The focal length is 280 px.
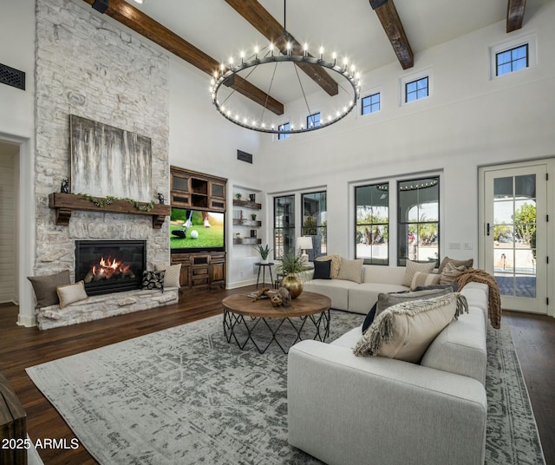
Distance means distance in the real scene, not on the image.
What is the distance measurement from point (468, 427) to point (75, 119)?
229 inches

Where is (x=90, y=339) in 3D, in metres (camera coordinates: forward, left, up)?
(3.42, 2.28, -1.31)

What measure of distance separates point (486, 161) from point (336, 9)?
11.6 ft

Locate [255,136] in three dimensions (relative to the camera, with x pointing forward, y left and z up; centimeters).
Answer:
(826, 65, 283)

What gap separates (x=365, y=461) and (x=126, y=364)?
2335mm

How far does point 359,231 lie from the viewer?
6445mm

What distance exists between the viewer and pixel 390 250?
591 cm

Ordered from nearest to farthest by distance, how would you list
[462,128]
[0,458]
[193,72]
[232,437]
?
[0,458] < [232,437] < [462,128] < [193,72]

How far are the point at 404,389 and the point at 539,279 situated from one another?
482 centimetres

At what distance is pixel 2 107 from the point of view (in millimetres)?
3809

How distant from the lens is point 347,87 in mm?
6547

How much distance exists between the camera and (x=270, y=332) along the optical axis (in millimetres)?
3553

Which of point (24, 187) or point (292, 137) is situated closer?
point (24, 187)

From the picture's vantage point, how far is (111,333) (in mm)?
3641

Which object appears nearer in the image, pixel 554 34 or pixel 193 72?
pixel 554 34

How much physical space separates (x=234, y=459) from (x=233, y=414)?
0.39m

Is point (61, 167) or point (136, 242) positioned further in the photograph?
point (136, 242)

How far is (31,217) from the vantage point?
13.4 feet

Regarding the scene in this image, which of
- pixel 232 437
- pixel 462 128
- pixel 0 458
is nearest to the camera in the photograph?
pixel 0 458

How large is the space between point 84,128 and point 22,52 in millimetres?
1156

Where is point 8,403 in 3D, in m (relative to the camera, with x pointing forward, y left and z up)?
(1.03, 0.99, -0.63)

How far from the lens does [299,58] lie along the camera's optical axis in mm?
2906

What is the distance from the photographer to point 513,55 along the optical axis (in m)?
4.73
